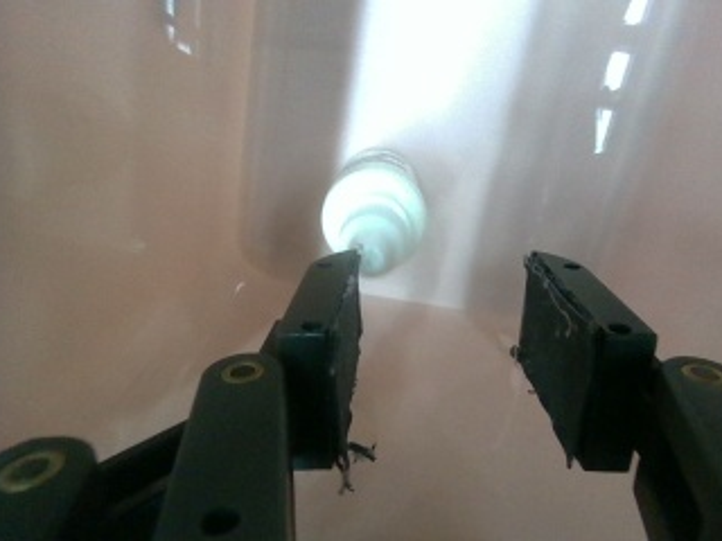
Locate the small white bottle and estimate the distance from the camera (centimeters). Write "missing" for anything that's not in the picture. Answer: [373, 210], 12.8 centimeters
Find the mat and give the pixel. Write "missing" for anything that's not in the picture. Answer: missing
